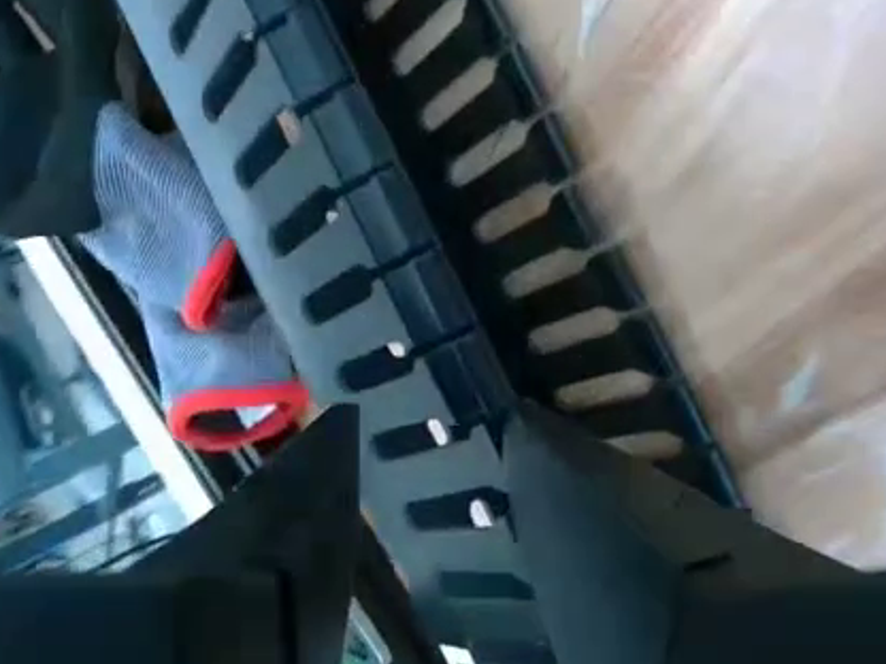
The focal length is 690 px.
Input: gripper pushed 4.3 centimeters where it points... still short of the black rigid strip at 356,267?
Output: no
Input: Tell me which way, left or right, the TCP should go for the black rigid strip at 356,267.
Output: The black rigid strip at 356,267? left.
